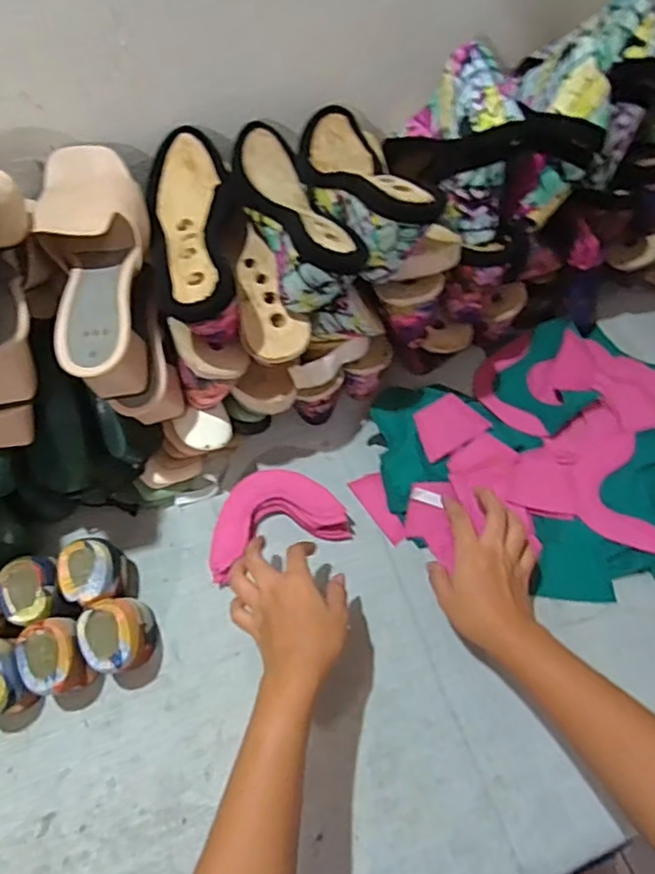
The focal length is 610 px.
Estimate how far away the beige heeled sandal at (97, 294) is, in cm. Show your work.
Edge pixels: (92, 144), (92, 391)
Actual size ≈ 21.3 cm
Size in pixels = 391 - 144 = 247 px
Distance = focal length · actual size / size in pixels = 610 · 21.3 / 247 = 52.6 cm
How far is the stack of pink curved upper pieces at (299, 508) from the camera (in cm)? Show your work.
Edge pixels: (209, 563), (347, 511)
Actual size ≈ 15.0 cm
Size in pixels = √((347 - 209)² + (563 - 511)²) = 147 px
Distance = focal length · actual size / size in pixels = 610 · 15.0 / 147 = 62.2 cm
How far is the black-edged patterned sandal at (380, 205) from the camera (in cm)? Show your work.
Edge pixels: (300, 135), (420, 241)
Actual size ≈ 14.5 cm
Size in pixels = √((420 - 300)² + (241 - 135)²) = 160 px
Distance = focal length · actual size / size in pixels = 610 · 14.5 / 160 = 55.3 cm
